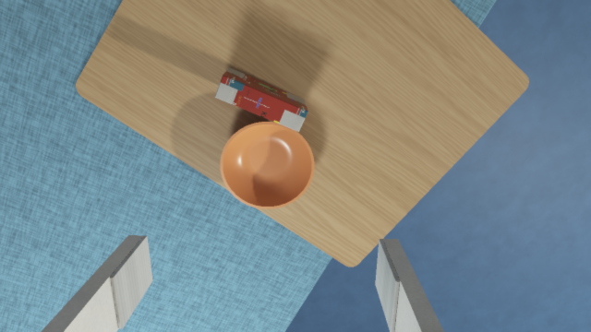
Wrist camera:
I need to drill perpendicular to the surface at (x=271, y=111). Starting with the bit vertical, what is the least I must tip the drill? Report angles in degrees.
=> 0°
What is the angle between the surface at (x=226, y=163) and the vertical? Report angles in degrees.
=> 31°
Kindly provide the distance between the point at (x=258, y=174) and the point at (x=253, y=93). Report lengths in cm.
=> 12 cm
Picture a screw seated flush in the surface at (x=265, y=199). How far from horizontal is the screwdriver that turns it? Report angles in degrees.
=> 31°
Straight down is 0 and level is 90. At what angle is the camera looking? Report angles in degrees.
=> 22°
